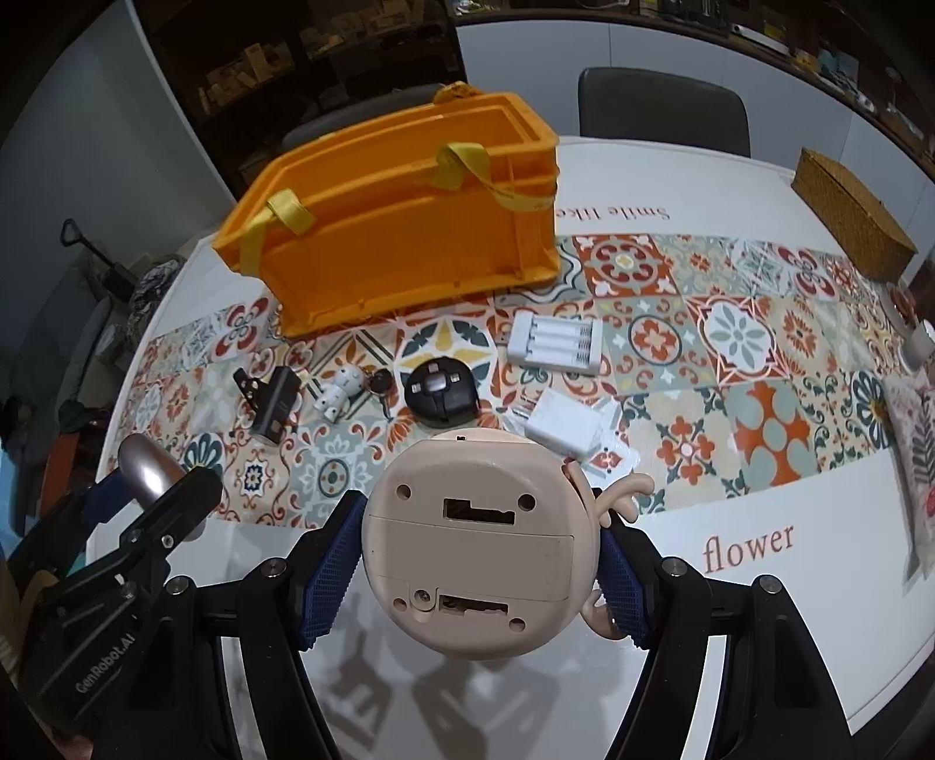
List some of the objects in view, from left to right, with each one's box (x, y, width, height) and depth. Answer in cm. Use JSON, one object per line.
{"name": "orange plastic crate", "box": [214, 93, 346, 243], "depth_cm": 26.2}
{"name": "dark chair", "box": [280, 84, 163, 69], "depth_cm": 48.9}
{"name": "white plastic figurine", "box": [313, 365, 53, 58], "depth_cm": 28.4}
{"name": "black round device", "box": [404, 357, 75, 71], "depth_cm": 26.0}
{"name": "white battery charger", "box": [507, 310, 95, 65], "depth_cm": 28.5}

